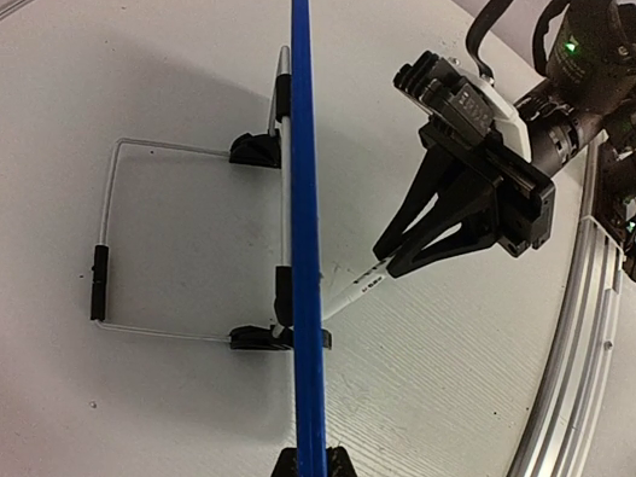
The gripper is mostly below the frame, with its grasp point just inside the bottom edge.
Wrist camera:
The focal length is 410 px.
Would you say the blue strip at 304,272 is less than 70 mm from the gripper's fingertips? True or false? True.
